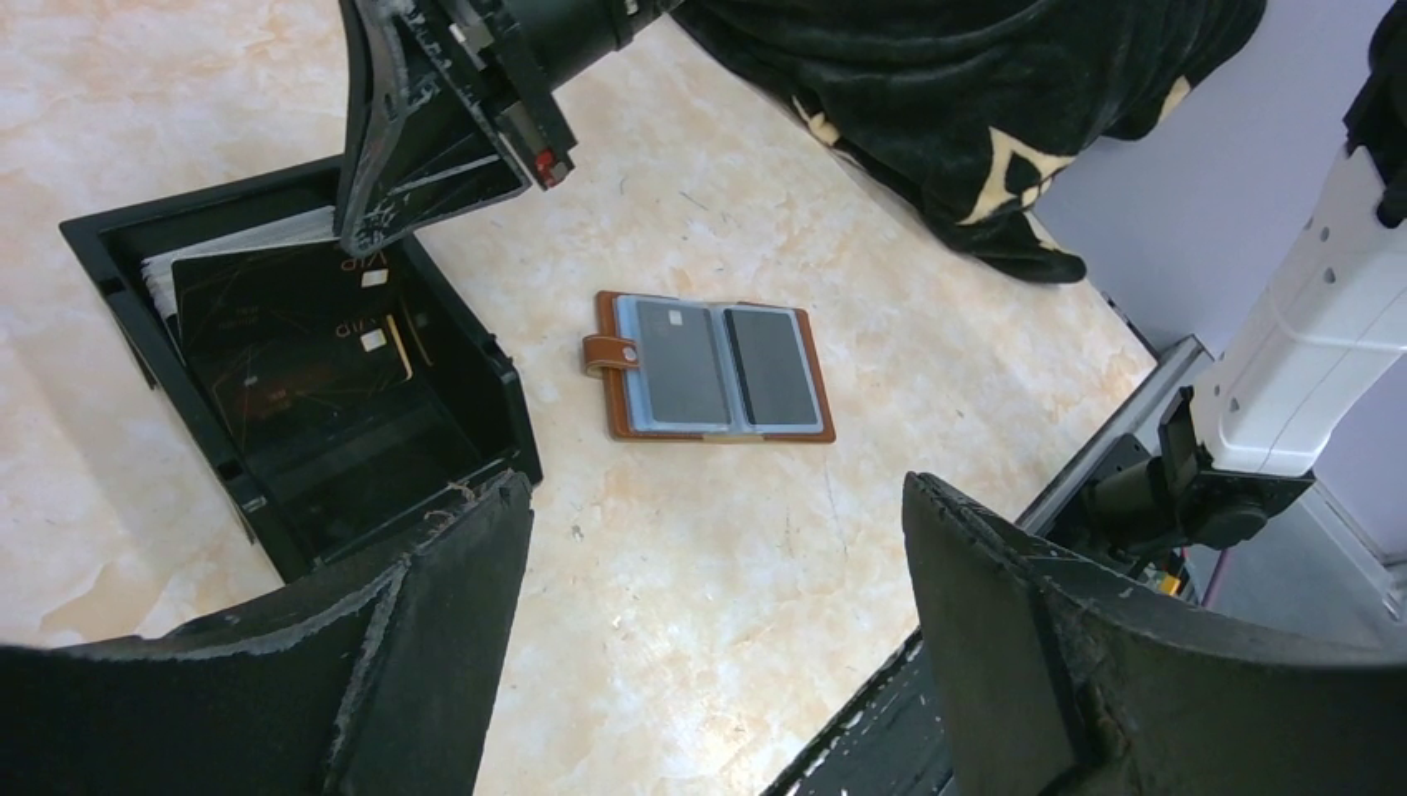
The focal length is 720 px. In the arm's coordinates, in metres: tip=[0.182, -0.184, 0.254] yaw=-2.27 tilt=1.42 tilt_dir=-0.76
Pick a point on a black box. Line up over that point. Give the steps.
Black box: pixel (334, 490)
Going straight down, the gripper lands at: (526, 682)
Offset right in the image ≈ -0.104 m
Offset up in the image ≈ 0.080 m
Image right, in the arm's axes = (cos(yaw), sin(yaw)) = (cos(-2.27), sin(-2.27)) = (-0.644, -0.765)
Image up, in the arm's axes = (-sin(yaw), cos(yaw)) = (0.765, -0.644)
Move = offset right × image right + offset up × image up = -0.104 × (-0.644, -0.765) + 0.080 × (0.765, -0.644) = (0.128, 0.028) m
Target = tip + move = (0.182, -0.184) + (0.128, 0.028) = (0.310, -0.156) m
Distance to move = √(0.128² + 0.028²) = 0.131 m
Lined up before the move (within 0.02 m)? 0.131 ≥ 0.02, so no
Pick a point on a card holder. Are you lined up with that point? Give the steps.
Card holder: pixel (705, 368)
Going straight down, the gripper lands at: (526, 682)
Offset right in the image ≈ 0.085 m
Offset up in the image ≈ 0.192 m
Image right, in the arm's axes = (cos(yaw), sin(yaw)) = (cos(-2.27), sin(-2.27)) = (-0.644, -0.765)
Image up, in the arm's axes = (-sin(yaw), cos(yaw)) = (0.765, -0.644)
Move = offset right × image right + offset up × image up = 0.085 × (-0.644, -0.765) + 0.192 × (0.765, -0.644) = (0.092, -0.189) m
Target = tip + move = (0.182, -0.184) + (0.092, -0.189) = (0.274, -0.373) m
Distance to move = √(0.092² + (-0.189)²) = 0.210 m
Lined up (within 0.02 m)? 0.210 ≥ 0.02, so no
